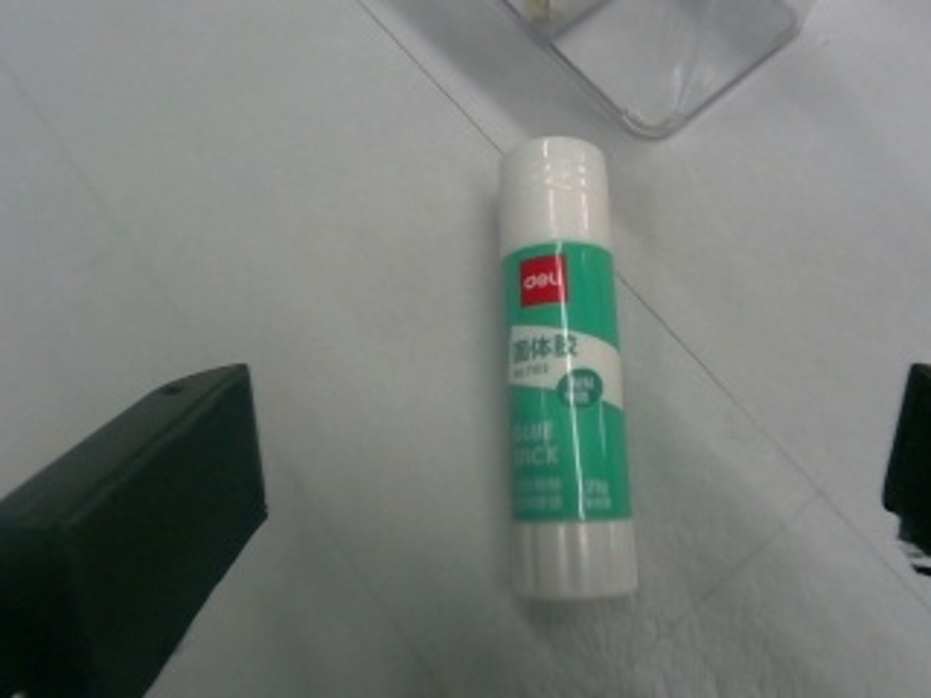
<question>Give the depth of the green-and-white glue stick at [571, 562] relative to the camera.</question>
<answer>12.8 centimetres.</answer>
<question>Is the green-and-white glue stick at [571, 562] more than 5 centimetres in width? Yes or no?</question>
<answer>No.</answer>
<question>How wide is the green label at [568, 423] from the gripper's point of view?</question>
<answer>2.3 centimetres.</answer>
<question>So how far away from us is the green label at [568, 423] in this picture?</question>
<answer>12.8 centimetres.</answer>
